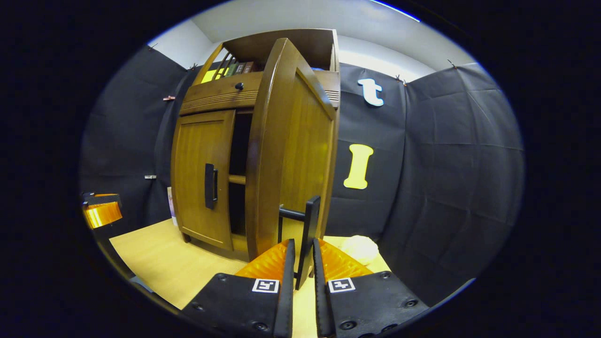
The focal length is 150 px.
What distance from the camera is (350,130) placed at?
0.907m

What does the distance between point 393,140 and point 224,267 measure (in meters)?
1.227

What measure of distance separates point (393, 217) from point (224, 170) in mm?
1108

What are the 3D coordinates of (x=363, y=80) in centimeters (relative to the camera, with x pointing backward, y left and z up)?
(-84.3, -46.1, 77.1)

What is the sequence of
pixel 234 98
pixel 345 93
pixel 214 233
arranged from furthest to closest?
pixel 345 93
pixel 214 233
pixel 234 98

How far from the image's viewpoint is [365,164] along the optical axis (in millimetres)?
933

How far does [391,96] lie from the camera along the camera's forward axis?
0.849 m

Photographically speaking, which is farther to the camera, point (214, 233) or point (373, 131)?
point (373, 131)

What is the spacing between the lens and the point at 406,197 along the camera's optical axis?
2.698 ft

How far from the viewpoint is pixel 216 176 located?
0.381 metres

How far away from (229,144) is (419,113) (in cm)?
112.1

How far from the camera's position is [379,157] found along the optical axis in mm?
916

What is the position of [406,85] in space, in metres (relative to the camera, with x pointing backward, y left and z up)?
(-0.802, -0.863, 0.815)

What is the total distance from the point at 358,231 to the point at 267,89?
1.165m

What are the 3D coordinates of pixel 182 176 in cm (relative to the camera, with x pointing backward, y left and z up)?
(-39.4, 40.0, -1.4)

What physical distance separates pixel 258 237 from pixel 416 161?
3.354 feet

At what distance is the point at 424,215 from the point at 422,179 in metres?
0.251

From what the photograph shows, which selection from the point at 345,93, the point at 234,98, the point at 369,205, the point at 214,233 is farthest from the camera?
the point at 369,205

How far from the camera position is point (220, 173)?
15.06 inches

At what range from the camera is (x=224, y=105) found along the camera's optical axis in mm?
360

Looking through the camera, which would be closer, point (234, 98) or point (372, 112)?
point (234, 98)

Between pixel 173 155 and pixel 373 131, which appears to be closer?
pixel 173 155

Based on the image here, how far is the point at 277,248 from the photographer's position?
117 mm
